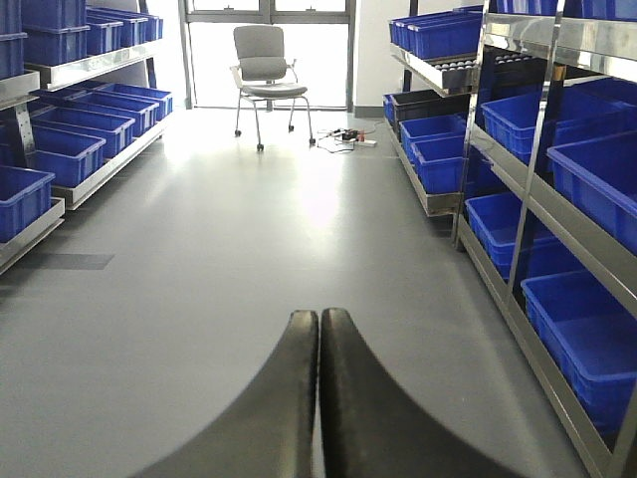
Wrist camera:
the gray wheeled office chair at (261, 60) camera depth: 4145 mm
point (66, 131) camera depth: 2555 mm
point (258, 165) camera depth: 3447 mm
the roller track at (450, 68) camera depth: 2219 mm
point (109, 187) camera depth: 3043 mm
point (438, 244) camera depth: 2294 mm
